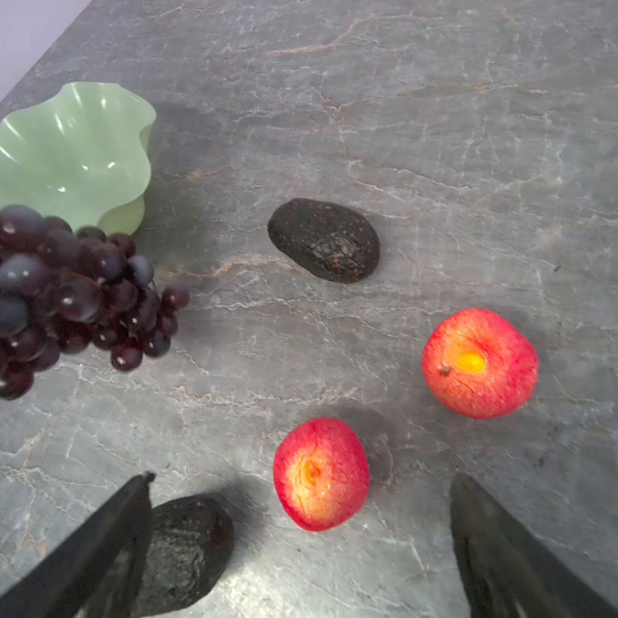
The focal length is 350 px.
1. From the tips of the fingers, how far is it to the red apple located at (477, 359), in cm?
12.5 cm.
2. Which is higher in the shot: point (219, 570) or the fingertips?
The fingertips.
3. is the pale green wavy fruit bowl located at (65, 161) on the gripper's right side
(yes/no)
No.
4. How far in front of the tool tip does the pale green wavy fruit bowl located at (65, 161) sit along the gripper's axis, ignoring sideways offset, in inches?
13.3 in.
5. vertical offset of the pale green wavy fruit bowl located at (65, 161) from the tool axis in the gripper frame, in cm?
Up: 4.1 cm.
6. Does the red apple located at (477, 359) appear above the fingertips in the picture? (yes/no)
Yes.
